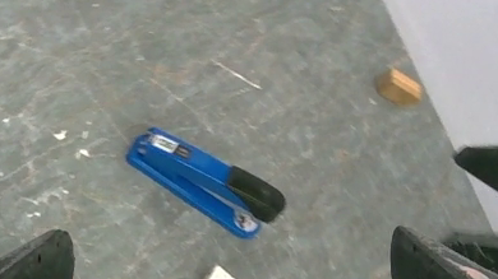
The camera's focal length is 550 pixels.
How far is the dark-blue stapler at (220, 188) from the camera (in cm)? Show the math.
Physical size ≈ 14.3 cm
Endpoints: (141, 135), (269, 221)
Apparent size = √((269 - 141)² + (221 - 135)²) = 154 px
Distance from the camera = focal length × physical size / apparent size = 550 × 14.3 / 154 = 51.1 cm
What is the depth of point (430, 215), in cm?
75.1
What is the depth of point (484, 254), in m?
0.297
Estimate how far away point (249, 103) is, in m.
0.629
